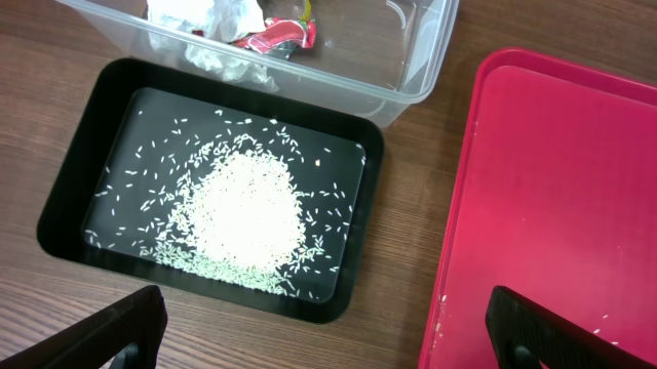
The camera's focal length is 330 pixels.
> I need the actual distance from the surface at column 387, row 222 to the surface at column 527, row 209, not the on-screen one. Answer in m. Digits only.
0.150
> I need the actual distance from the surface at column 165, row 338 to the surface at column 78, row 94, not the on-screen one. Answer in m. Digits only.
0.262
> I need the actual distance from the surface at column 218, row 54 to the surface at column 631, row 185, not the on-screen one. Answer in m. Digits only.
0.447
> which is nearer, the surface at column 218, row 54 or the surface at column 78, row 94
surface at column 218, row 54
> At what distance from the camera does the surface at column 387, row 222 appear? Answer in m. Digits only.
0.338
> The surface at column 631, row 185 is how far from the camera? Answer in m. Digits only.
0.361
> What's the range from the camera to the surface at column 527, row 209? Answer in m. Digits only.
0.348
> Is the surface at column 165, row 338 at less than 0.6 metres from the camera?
Yes.
